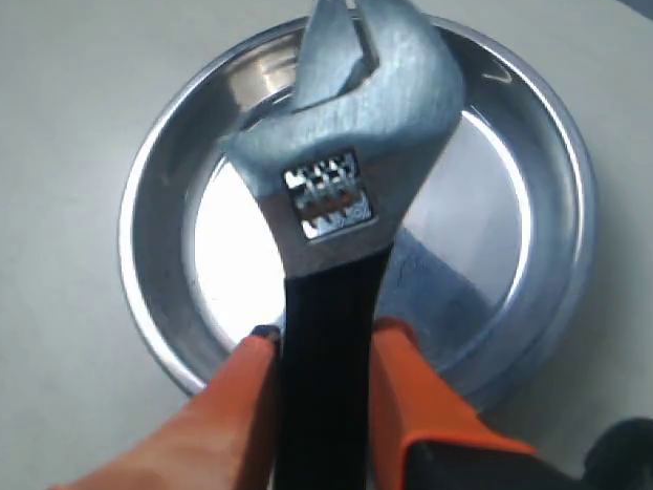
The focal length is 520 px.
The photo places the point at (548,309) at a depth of 9 inches.
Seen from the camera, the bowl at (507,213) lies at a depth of 10 inches.
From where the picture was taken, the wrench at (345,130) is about 4 inches away.
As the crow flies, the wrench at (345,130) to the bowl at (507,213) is 8 inches.
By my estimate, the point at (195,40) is 14 inches from the camera.
